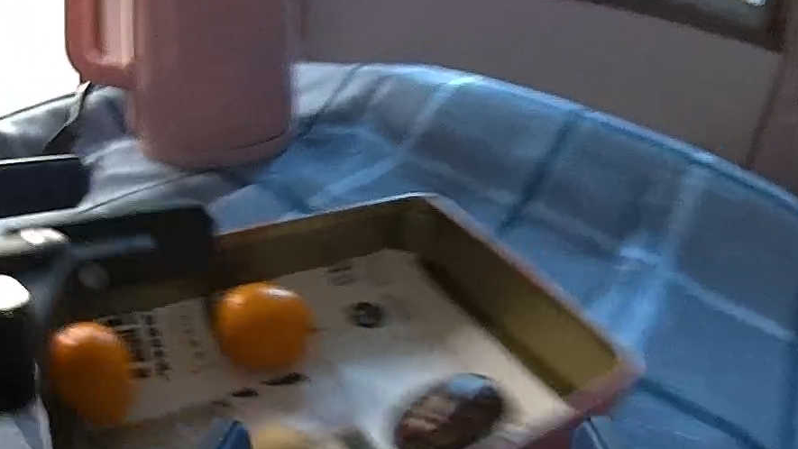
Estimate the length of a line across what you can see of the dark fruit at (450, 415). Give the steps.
True size ≈ 4.2 cm
Edge pixels: (395, 444), (502, 390)
Size in the image = √((502 - 395)² + (444 - 390)²) = 120 px
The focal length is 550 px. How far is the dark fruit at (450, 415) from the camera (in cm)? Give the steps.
Distance from the camera = focal length × true size / size in the image = 550 × 4.2 / 120 = 19.2 cm
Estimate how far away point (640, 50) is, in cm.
150.1
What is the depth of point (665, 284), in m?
0.311
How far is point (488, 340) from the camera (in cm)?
26.6
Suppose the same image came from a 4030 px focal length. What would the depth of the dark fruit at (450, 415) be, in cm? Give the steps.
Distance from the camera = focal length × true size / size in the image = 4030 × 4.2 / 120 = 141.1 cm
